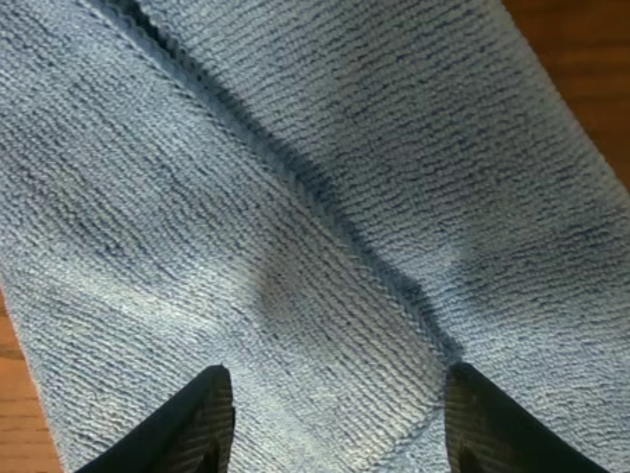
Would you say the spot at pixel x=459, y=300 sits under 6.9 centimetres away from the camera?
Nope.
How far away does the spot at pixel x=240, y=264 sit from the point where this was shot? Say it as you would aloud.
Eleven centimetres.
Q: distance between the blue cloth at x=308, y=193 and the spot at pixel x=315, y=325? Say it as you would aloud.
Three centimetres.
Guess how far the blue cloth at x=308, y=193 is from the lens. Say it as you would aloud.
Eleven centimetres.
